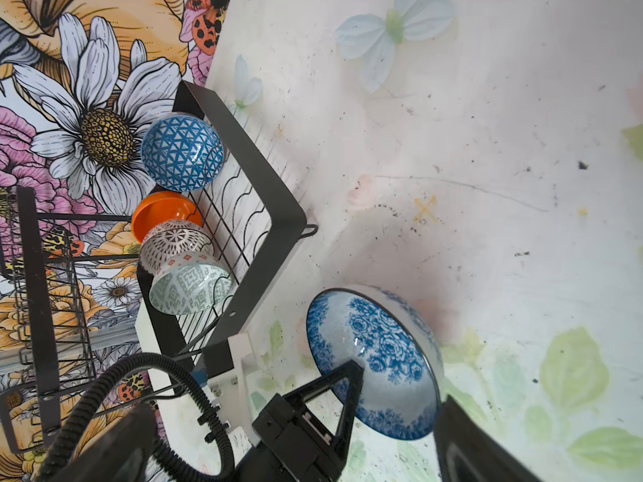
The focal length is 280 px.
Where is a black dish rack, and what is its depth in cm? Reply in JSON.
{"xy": [234, 198], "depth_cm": 41.7}
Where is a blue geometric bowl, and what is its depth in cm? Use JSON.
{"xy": [181, 145], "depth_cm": 40.7}
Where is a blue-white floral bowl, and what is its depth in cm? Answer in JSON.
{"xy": [364, 327], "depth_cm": 26.3}
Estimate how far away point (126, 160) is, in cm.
53.8
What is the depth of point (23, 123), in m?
0.419
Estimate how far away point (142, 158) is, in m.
0.396
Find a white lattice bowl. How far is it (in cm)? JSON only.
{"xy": [175, 237], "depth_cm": 42.2}
